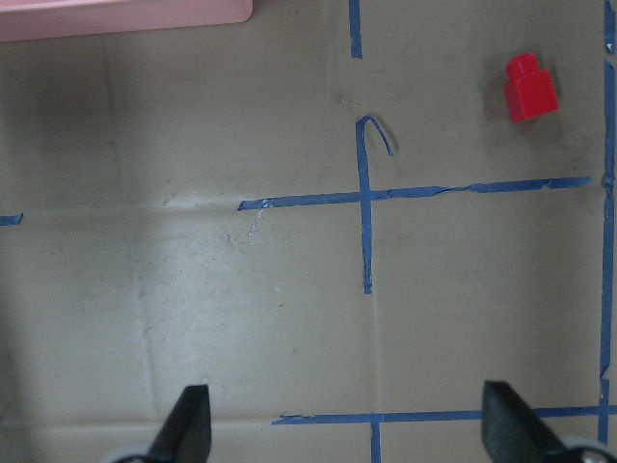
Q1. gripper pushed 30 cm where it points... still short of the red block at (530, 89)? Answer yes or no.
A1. no

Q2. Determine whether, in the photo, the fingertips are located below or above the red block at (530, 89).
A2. below

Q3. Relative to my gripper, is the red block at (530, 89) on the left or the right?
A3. right

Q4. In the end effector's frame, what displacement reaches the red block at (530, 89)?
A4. 18.5 cm to the right / 15.8 cm up / 26.0 cm forward

